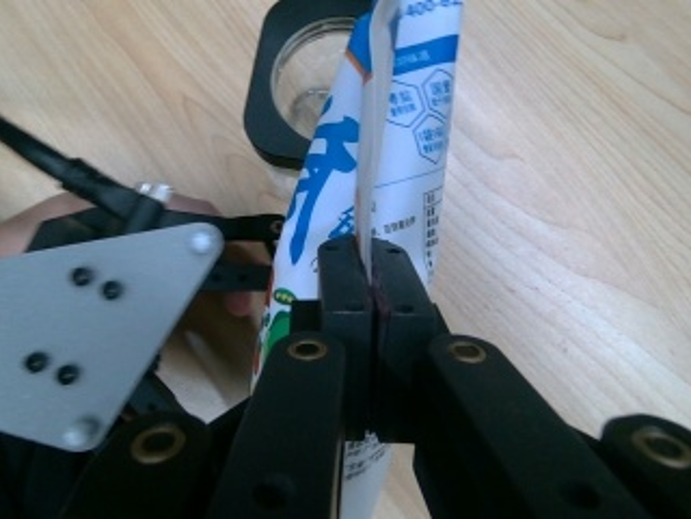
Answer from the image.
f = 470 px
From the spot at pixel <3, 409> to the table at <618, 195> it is 295 millimeters.
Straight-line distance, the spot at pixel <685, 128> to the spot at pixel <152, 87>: 312 millimeters.
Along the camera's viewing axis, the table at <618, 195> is 272 millimeters out.
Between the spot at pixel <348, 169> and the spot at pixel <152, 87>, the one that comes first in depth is the spot at pixel <348, 169>.
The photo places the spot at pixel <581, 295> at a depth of 265 millimeters.
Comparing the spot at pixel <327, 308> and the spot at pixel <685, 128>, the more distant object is the spot at pixel <685, 128>.
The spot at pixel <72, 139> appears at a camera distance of 272 millimeters.
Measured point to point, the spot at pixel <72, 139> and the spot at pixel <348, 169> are 228 millimeters apart.
